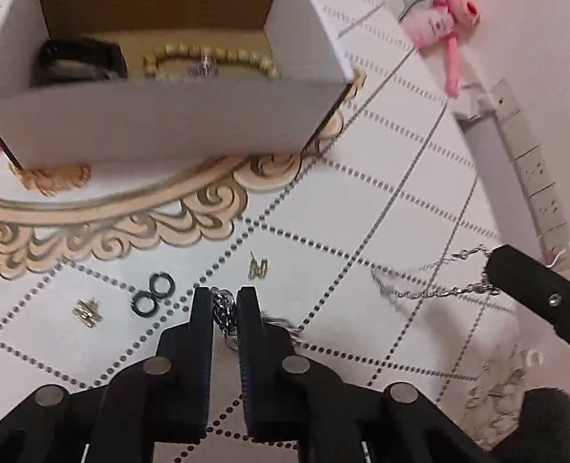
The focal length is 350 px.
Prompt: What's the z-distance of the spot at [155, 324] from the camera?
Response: The camera is 16.2 cm from the spot at [155, 324].

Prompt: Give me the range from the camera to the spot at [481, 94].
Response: It's 69.1 cm away.

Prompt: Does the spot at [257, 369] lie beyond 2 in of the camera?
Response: yep

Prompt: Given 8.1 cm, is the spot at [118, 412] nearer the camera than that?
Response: yep

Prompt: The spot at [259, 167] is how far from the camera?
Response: Looks like 20.6 cm.

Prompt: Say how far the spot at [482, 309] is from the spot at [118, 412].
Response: They're about 25.6 cm apart.

